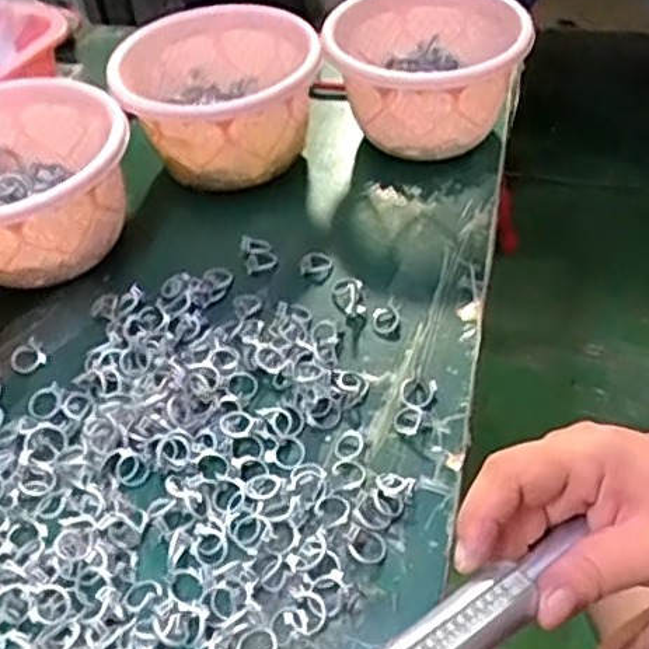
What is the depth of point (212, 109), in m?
0.522
